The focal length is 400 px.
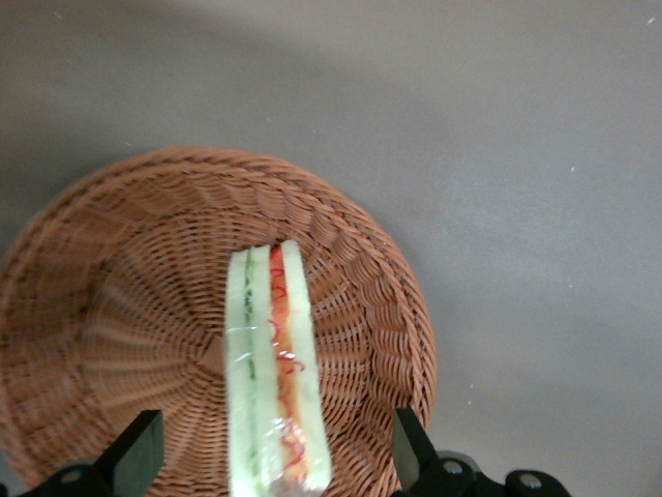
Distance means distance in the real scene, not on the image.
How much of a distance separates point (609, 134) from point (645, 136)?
1.05 inches

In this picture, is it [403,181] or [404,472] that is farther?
[403,181]

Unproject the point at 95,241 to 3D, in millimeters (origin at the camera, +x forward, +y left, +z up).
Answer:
(268, 160, 8)

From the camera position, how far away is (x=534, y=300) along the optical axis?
0.306 m

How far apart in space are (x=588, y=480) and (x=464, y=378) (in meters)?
0.140

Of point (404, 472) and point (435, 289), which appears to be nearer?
point (404, 472)

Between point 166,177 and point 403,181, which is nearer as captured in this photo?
point 166,177

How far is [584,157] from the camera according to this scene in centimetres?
29.2

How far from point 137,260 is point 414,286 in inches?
7.54

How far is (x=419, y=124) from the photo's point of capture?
0.286 meters

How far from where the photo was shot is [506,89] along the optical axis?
11.16 inches

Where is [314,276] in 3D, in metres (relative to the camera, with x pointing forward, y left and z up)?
(0.283, 0.013, -0.016)

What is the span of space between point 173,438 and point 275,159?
0.224 metres

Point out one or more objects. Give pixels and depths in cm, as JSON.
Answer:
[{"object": "sandwich", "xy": [272, 362], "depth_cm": 21.6}]

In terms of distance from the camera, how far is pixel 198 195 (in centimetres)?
26.2

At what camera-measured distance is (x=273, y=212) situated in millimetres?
271

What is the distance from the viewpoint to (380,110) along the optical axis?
284 millimetres

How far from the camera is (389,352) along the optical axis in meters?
0.280
